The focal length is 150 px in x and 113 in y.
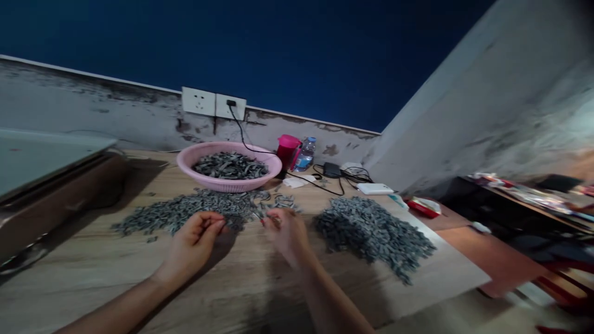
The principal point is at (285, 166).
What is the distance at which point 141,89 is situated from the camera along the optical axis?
391 millimetres

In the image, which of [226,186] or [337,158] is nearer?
[226,186]

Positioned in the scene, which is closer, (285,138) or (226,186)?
(226,186)

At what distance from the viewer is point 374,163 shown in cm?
70.2

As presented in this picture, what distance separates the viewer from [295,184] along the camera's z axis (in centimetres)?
52.8

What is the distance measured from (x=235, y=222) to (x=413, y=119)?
78.3cm

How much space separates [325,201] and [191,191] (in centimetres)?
40.4

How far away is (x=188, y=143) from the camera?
0.544 metres

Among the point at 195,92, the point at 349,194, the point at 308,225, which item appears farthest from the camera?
the point at 349,194

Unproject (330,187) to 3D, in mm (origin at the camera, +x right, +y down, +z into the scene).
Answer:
(179, 113, 581)

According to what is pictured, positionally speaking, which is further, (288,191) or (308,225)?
(288,191)

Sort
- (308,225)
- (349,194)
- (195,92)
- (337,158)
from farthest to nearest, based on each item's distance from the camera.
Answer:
1. (337,158)
2. (349,194)
3. (195,92)
4. (308,225)

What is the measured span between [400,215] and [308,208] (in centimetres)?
35.2

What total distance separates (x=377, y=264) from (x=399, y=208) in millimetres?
342

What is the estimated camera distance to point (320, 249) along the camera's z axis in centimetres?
32.6

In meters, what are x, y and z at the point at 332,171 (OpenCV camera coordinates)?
(0.208, 0.034, 0.653)

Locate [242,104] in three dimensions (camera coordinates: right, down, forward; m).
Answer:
(-0.140, -0.264, 0.470)

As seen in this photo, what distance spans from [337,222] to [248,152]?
0.429 meters

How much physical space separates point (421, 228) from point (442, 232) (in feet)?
1.944

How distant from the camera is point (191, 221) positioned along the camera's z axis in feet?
0.744

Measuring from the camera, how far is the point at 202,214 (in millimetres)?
238

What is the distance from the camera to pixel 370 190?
58.6 cm

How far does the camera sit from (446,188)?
1.574 meters
